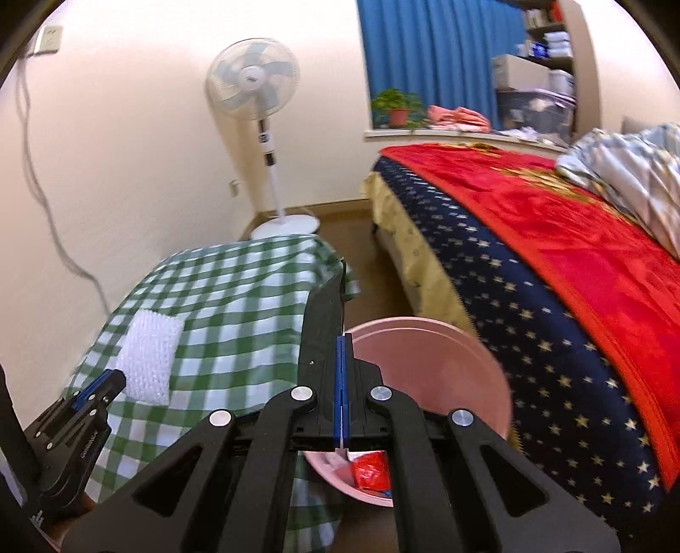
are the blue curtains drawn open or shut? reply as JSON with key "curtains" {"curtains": "shut"}
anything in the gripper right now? No, the gripper doesn't appear to be holding anything.
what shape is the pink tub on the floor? It's a round, open-topped basin.
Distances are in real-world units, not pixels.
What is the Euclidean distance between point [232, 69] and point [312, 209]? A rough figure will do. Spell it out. Ninety-eight centimetres
